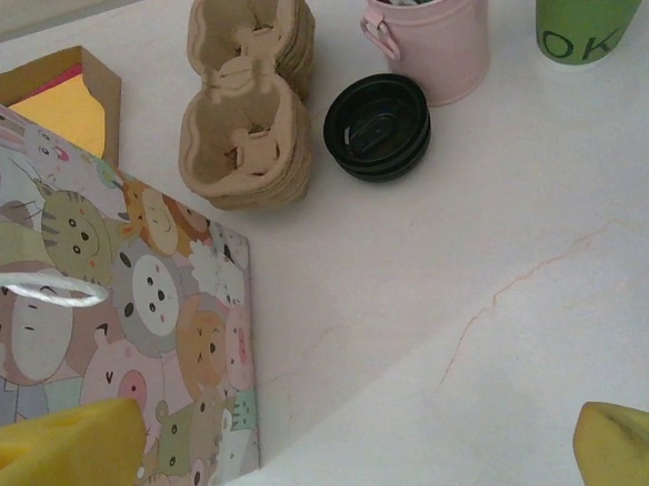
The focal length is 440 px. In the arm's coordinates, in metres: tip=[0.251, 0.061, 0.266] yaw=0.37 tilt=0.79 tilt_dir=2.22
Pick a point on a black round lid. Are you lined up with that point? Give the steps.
Black round lid: pixel (376, 128)
Where the gripper would land if lowered vertically: (449, 403)
Error right in the picture ≈ -0.048 m
Error up in the picture ≈ 0.230 m
Picture right, in the arm's axes = (cos(yaw), sin(yaw)) = (cos(0.37), sin(0.37)) = (0.932, 0.362)
Picture up, in the arm's axes = (-sin(yaw), cos(yaw)) = (-0.362, 0.932)
Move = error right × picture right + error up × picture up = -0.048 × (0.932, 0.362) + 0.230 × (-0.362, 0.932) = (-0.128, 0.197) m
Goal = tip + move = (0.251, 0.061) + (-0.128, 0.197) = (0.123, 0.258) m
Length of the move = √((-0.128)² + 0.197²) = 0.235 m
Lined up (within 0.02 m)? 0.235 ≥ 0.02, so no
